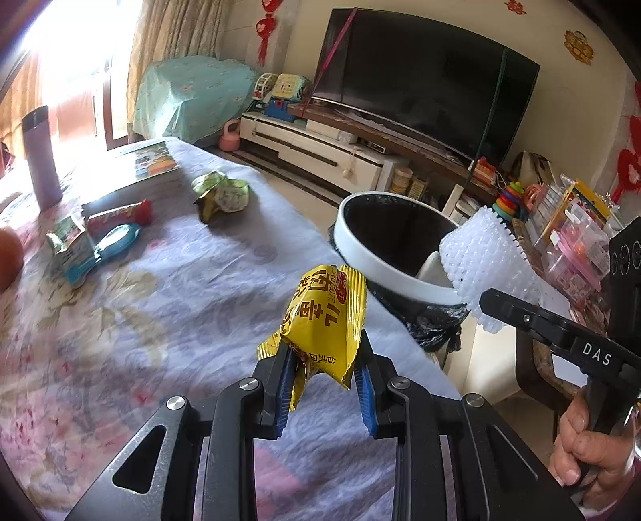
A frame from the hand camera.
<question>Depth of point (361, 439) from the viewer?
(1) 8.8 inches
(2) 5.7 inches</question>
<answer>(2)</answer>
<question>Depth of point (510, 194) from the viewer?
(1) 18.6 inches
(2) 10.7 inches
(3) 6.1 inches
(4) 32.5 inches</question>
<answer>(4)</answer>
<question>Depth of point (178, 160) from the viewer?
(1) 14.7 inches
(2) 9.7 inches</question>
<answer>(1)</answer>
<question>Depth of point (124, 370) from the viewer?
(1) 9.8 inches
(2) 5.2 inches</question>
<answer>(2)</answer>
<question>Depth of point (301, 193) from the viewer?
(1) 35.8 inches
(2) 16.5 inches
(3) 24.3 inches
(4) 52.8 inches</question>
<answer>(4)</answer>
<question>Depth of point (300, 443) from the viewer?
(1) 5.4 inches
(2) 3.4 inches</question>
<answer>(1)</answer>
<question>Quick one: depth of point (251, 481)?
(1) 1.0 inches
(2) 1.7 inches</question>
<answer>(2)</answer>
